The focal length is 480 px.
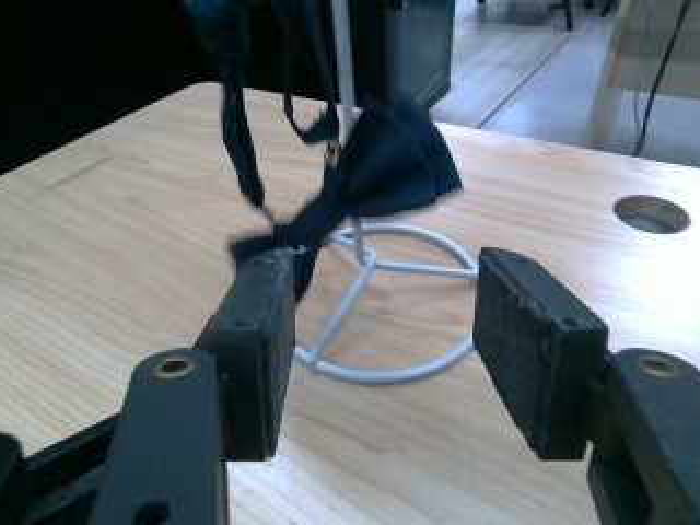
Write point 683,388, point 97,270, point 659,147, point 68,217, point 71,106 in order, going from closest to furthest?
point 683,388 → point 97,270 → point 68,217 → point 71,106 → point 659,147

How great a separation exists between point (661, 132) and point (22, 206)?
2.017 m

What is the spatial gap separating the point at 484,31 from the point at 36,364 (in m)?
3.131

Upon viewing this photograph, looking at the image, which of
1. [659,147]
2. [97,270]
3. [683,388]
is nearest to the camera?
[683,388]

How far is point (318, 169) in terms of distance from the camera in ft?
1.408

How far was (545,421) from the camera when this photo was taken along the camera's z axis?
76mm

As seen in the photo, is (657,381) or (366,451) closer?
(657,381)

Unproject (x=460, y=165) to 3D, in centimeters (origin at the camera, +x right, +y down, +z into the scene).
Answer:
(9.7, -8.6, 41.8)

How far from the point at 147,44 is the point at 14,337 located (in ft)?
3.778

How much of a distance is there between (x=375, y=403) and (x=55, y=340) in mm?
203

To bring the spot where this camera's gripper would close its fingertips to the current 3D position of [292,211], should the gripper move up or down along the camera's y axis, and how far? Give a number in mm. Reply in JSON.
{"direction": "up", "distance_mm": 48}

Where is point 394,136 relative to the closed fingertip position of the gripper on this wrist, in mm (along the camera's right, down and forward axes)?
(8, -54, 66)

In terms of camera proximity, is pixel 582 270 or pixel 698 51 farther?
pixel 698 51

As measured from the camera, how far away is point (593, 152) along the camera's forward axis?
41.9cm

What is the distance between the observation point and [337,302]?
299mm

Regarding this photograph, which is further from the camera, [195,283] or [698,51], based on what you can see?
[698,51]

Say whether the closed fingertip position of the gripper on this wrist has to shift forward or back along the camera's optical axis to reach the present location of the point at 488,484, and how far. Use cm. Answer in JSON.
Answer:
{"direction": "forward", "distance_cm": 9.5}

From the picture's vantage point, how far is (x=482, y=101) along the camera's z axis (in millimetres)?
2079

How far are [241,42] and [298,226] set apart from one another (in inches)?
2.87

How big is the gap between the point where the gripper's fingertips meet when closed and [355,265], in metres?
0.212

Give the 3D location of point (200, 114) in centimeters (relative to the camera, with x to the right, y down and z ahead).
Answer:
(-17.3, -17.1, 54.7)

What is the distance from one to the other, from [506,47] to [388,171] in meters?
2.808

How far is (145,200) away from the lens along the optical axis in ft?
1.353

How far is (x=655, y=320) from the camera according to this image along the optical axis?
0.886 feet

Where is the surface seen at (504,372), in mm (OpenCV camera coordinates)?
(29, 21, 90)

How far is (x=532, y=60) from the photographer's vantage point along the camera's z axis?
2415mm

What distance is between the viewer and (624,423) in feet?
0.205
